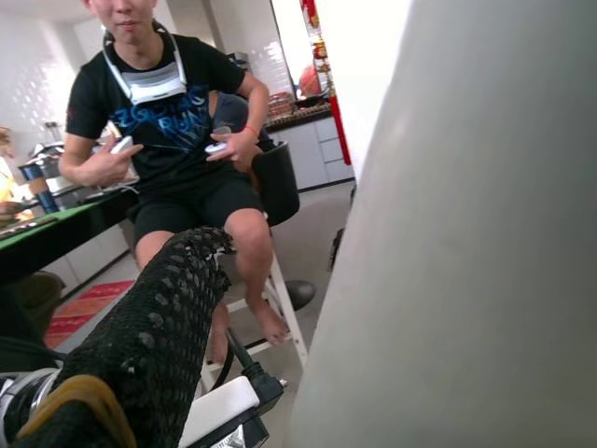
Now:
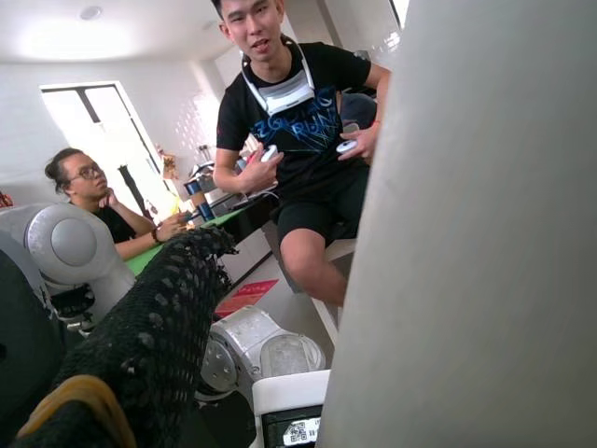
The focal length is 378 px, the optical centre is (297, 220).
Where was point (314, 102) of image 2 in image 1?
[185, 98]
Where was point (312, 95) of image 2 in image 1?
[184, 91]
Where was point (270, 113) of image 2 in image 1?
[135, 102]
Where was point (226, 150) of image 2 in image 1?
[76, 136]
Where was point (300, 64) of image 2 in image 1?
[172, 56]
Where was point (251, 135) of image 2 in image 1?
[111, 123]
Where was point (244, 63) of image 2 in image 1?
[107, 42]
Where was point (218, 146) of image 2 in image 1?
[68, 130]
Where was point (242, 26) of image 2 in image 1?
[107, 1]
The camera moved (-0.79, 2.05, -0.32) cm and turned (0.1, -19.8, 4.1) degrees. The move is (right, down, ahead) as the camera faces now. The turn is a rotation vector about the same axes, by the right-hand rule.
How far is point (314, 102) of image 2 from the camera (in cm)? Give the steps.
Same point in image 1: (185, 98)
Lens distortion: small
Corrected for the turn = (185, 98) rotated by (-0.1, 19.8, -4.1) degrees = (311, 107)
Shift in y = 107 - 102 = 5 px, too small to triangulate
Depth by eye ≈ 106.2 cm
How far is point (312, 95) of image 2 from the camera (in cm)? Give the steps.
Same point in image 1: (184, 91)
Lens distortion: small
Corrected for the turn = (184, 91) rotated by (-0.1, 19.8, -4.1) degrees = (309, 101)
Shift in y = 101 - 95 = 6 px, too small to triangulate
Depth by eye ≈ 105.5 cm
